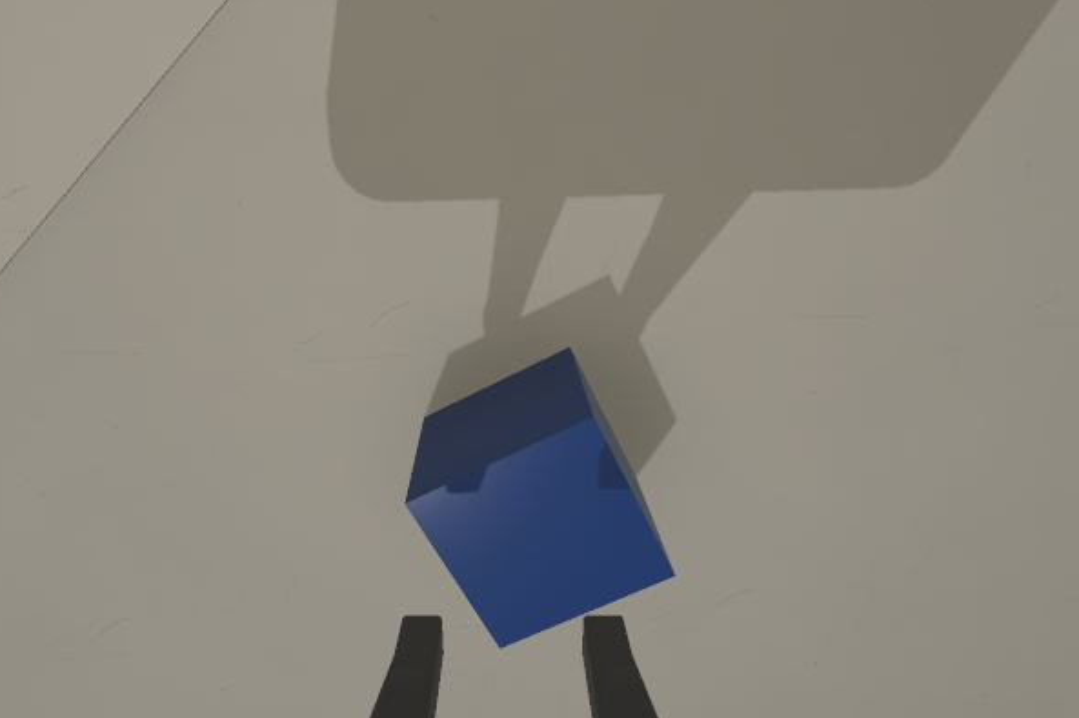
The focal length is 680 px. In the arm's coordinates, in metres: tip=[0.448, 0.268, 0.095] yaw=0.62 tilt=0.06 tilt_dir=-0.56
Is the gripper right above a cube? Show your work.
Cube: at (534, 502)
Going straight down, the gripper lands at: (508, 529)
Gap right in the image ~ 0.007 m
Gap up in the image ~ 0.008 m
Image right, in the arm's axes = (cos(yaw), sin(yaw)) = (cos(0.62), sin(0.62)) = (0.814, 0.581)
Image up, in the arm's axes = (-sin(yaw), cos(yaw)) = (-0.581, 0.814)
Move = gap right * image right + gap up * image up = 0.007 * (0.814, 0.581) + 0.008 * (-0.581, 0.814) = (0.001, 0.011) m
Target = tip + move = (0.448, 0.268) + (0.001, 0.011) = (0.449, 0.279) m
Distance to move = sqrt(0.001**2 + 0.011**2) = 0.011 m
Lined up (within 0.02 m)? 0.011 < 0.02, so yes
